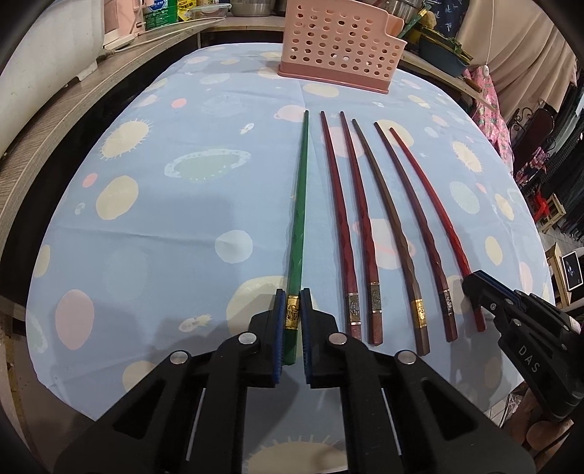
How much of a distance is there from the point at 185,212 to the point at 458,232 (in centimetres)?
23.9

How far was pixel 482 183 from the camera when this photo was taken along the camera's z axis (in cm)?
22.3

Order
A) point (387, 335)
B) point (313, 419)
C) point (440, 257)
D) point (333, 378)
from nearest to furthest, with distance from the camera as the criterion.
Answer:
point (333, 378) → point (313, 419) → point (387, 335) → point (440, 257)

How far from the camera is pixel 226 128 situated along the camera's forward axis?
0.650 feet

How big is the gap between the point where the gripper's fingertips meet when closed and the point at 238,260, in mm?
40

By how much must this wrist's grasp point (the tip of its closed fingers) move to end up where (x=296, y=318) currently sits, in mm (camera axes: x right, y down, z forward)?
(3, 12, -7)

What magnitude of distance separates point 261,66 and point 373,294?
0.370m

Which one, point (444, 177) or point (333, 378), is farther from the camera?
point (444, 177)

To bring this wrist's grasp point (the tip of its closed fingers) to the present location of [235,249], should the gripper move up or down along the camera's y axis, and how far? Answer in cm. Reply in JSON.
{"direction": "up", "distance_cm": 2.6}

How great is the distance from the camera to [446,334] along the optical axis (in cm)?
12.6

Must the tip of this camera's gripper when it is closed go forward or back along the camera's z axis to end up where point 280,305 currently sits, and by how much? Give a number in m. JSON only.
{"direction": "back", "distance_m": 0.029}

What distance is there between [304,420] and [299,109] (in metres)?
0.283

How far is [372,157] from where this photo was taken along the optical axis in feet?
0.644

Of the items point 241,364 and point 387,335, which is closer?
point 241,364

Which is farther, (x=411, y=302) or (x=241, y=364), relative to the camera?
(x=411, y=302)

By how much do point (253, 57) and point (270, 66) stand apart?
0.226 feet

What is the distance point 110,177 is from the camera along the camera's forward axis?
0.157 metres

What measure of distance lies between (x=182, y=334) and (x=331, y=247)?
0.362 ft

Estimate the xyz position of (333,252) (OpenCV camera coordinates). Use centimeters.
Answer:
(2.7, 1.1, 14.8)

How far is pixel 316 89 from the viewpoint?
0.262 metres

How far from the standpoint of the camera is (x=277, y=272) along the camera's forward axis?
13.8cm

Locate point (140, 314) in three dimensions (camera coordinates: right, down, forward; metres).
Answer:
(-0.096, 0.049, 0.112)

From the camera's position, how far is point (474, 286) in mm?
135

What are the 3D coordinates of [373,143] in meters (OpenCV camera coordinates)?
(0.086, -0.100, 0.214)

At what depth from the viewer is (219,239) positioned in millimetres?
143

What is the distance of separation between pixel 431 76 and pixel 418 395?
0.900m

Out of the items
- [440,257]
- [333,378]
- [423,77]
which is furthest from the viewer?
[423,77]
